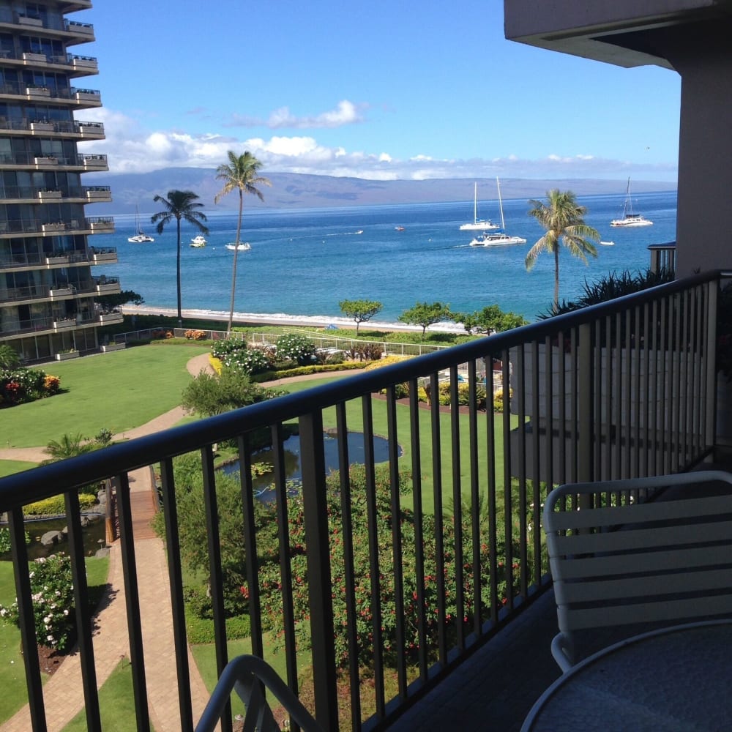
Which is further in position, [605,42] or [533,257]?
[533,257]

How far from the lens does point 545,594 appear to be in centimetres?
290

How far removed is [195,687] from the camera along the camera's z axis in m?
9.77

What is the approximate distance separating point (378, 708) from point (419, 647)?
22cm

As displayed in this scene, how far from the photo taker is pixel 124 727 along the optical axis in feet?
34.4

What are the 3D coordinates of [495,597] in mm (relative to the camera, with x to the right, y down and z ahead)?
(407, 729, 2604)

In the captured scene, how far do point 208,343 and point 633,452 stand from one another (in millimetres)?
47505

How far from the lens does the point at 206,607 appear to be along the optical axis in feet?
36.2

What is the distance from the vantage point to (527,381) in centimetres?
534

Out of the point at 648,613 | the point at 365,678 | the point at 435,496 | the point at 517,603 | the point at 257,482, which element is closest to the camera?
the point at 648,613

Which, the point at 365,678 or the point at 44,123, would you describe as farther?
the point at 44,123

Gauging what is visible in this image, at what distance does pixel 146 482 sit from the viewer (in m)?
21.0

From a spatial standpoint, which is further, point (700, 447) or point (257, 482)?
point (257, 482)

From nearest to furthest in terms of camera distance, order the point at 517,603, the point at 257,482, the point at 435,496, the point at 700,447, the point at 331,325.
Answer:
the point at 435,496 → the point at 517,603 → the point at 700,447 → the point at 257,482 → the point at 331,325

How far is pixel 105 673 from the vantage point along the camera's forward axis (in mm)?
10781

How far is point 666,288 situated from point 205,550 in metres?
8.42

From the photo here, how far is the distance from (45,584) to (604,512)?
38.0ft

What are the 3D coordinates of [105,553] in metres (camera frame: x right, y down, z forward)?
(-4.44, 3.20, 14.12)

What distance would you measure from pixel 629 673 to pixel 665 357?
2.83 m

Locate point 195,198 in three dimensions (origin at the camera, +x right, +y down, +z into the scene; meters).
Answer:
(-13.13, -12.85, 63.53)

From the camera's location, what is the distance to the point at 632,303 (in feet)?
10.9

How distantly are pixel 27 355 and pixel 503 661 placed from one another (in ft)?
174

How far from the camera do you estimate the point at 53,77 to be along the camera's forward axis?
53125mm
